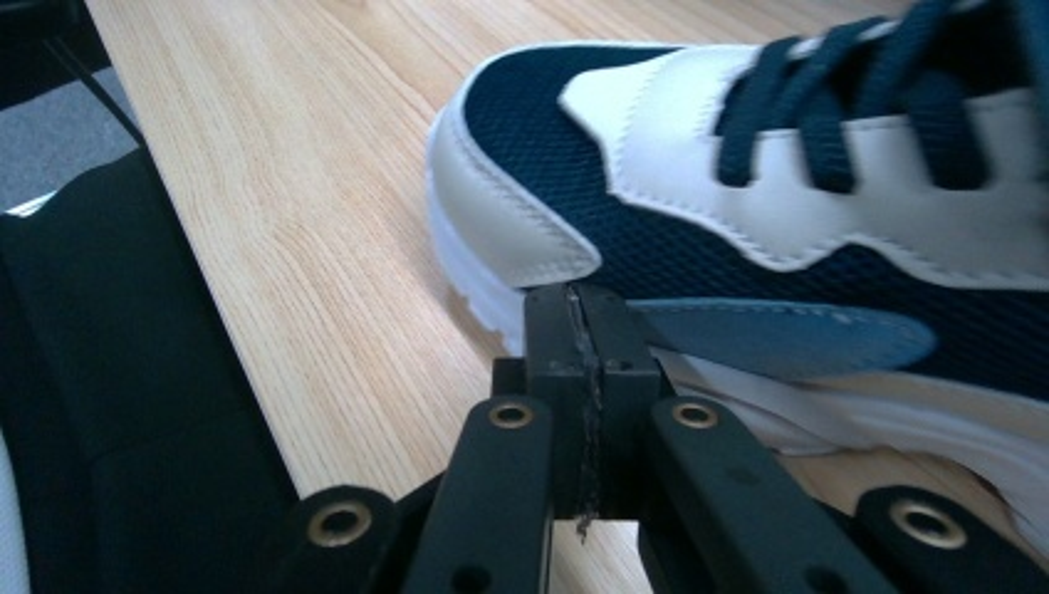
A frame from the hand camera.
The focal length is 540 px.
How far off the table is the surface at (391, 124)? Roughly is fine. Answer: ~0cm
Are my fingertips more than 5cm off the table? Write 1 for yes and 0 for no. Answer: 0
